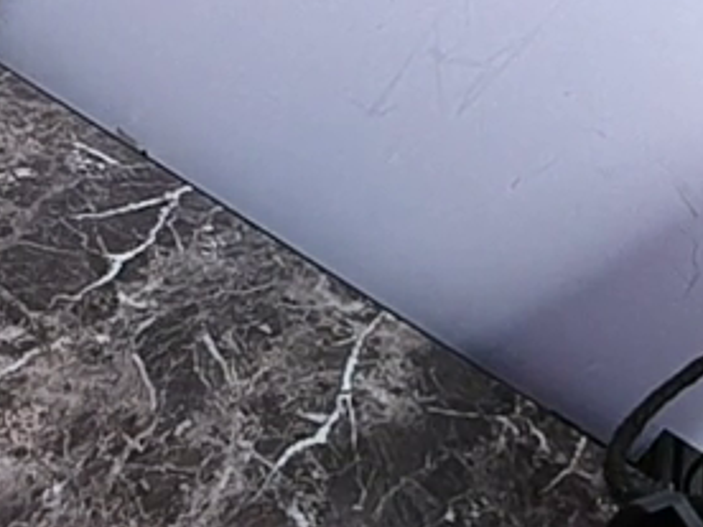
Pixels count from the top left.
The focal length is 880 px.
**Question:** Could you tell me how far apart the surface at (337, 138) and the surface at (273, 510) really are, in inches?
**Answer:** ~13.5 inches

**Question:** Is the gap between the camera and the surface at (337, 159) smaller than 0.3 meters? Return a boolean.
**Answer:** False

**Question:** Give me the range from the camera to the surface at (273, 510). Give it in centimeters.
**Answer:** ~41.9 centimeters

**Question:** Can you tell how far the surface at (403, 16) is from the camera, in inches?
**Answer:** ~24.8 inches

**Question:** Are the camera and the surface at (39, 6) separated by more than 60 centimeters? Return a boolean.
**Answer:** True

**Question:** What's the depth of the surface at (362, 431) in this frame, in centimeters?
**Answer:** ~50.0 centimeters

